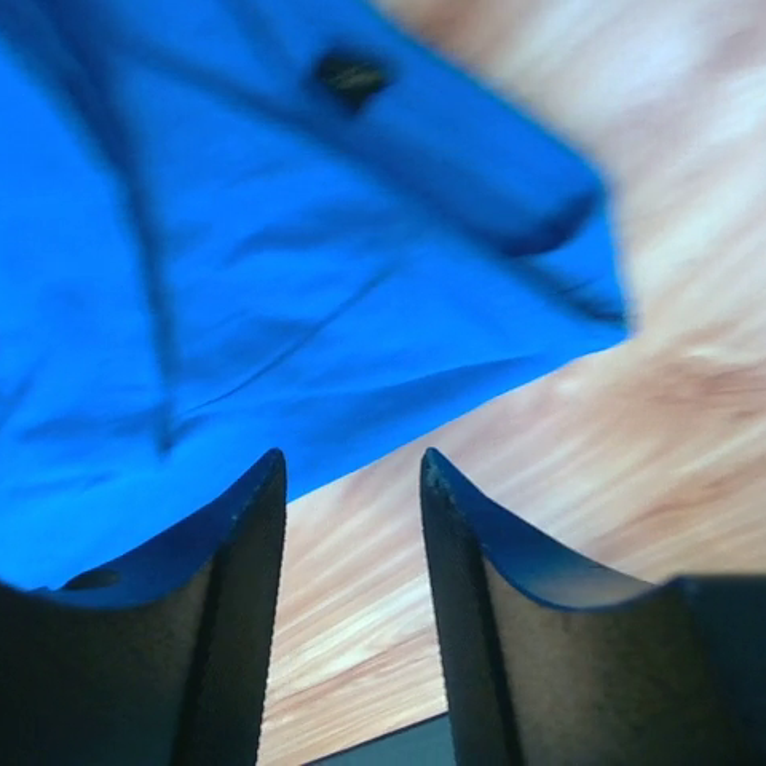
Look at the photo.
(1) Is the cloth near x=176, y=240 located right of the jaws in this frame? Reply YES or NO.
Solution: NO
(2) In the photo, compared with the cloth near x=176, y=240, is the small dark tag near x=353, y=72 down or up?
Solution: up
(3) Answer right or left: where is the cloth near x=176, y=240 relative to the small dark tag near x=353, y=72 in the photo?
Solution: left
